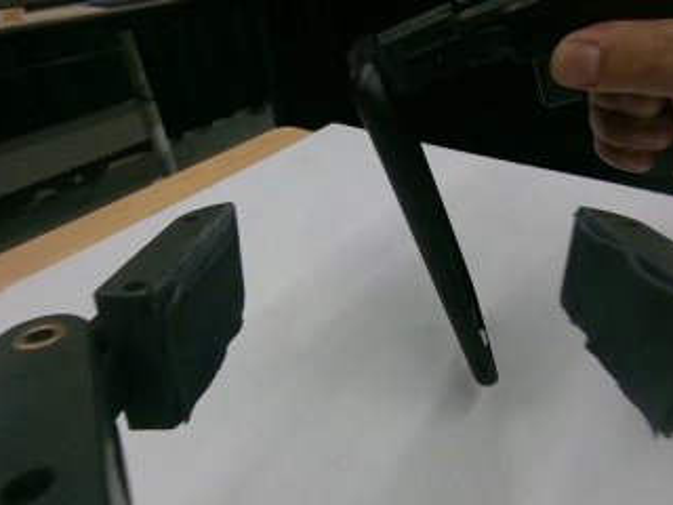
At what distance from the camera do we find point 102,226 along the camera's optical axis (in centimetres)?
47.5

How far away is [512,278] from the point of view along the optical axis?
1.067 feet

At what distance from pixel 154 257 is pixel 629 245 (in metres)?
0.09

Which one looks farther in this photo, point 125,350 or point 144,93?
point 144,93

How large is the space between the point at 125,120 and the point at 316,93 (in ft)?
2.47

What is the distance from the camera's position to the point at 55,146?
160.6 centimetres

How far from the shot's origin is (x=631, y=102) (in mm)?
177

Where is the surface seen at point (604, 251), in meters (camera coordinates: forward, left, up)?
(0.088, -0.054, 0.000)

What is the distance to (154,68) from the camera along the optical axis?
7.041 ft

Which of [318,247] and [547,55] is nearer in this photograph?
[547,55]

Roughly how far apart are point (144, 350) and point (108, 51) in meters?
2.16

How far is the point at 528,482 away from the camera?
0.21 m

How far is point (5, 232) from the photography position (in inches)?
72.24

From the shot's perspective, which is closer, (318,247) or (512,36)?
(512,36)

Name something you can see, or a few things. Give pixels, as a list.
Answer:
- case [432,243]

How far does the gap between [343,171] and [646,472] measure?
369 mm

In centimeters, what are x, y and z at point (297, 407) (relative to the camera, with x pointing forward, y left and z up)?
(25.6, 2.1, -8.6)

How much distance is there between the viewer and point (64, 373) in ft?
0.21
